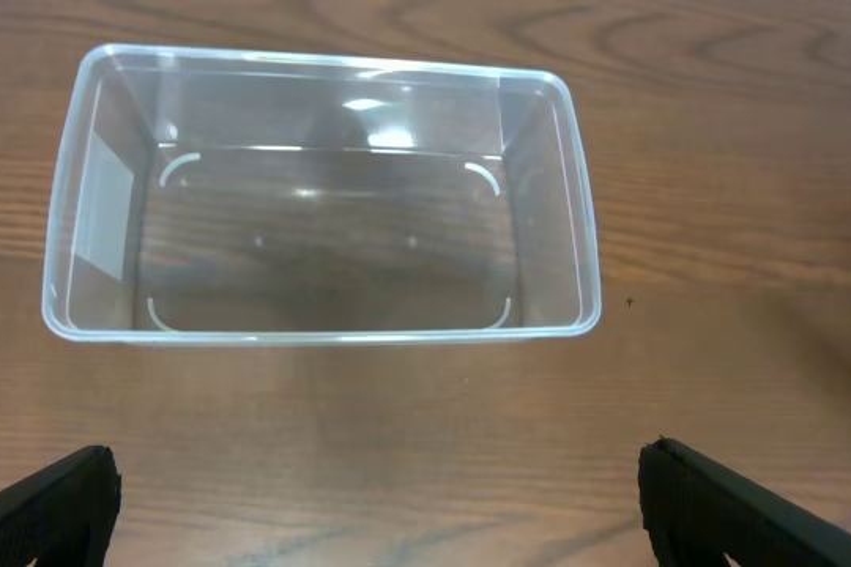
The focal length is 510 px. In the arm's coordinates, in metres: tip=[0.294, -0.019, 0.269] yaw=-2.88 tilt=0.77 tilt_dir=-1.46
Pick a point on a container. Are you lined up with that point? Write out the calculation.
Container: pixel (314, 199)
Where the gripper would land if it went straight down: (333, 449)
Offset right in the image ≈ -0.025 m
Offset up in the image ≈ 0.192 m
Image right, in the arm's axes = (cos(yaw), sin(yaw)) = (cos(-2.88), sin(-2.88)) = (-0.966, -0.259)
Image up, in the arm's axes = (-sin(yaw), cos(yaw)) = (0.259, -0.966)
Move = offset right × image right + offset up × image up = -0.025 × (-0.966, -0.259) + 0.192 × (0.259, -0.966) = (0.074, -0.179) m
New position = tip + move = (0.294, -0.019) + (0.074, -0.179) = (0.368, -0.198) m
Distance to move = √(0.074² + (-0.179)²) = 0.194 m
Lined up (within 0.02 m)? 0.194 ≥ 0.02, so no
